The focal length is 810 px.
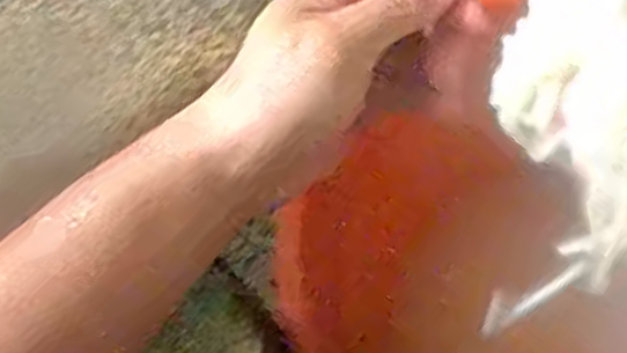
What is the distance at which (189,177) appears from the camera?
349 mm

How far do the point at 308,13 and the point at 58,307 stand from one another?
15.1 centimetres

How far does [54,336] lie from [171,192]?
0.231ft

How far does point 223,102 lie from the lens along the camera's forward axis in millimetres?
346

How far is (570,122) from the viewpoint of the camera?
0.328 m

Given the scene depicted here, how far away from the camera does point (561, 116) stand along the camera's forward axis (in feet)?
1.086

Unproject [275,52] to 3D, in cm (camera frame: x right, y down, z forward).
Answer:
(-1.4, -5.1, 33.9)

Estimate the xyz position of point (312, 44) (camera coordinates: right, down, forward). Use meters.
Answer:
(0.000, -0.054, 0.334)

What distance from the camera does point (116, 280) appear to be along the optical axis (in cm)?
35.5

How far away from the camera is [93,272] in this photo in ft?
1.151

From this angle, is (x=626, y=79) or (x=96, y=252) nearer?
(x=626, y=79)

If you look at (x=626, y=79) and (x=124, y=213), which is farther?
(x=124, y=213)

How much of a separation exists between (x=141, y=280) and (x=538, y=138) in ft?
0.580

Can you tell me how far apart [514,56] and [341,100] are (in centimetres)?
7.8

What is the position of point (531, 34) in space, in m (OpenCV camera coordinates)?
(0.094, -0.062, 0.336)

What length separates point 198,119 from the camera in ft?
1.141

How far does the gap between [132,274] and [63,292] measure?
0.025 meters

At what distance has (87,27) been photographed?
1.386 metres

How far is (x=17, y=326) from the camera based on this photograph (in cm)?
34.9

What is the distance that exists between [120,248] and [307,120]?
0.292ft
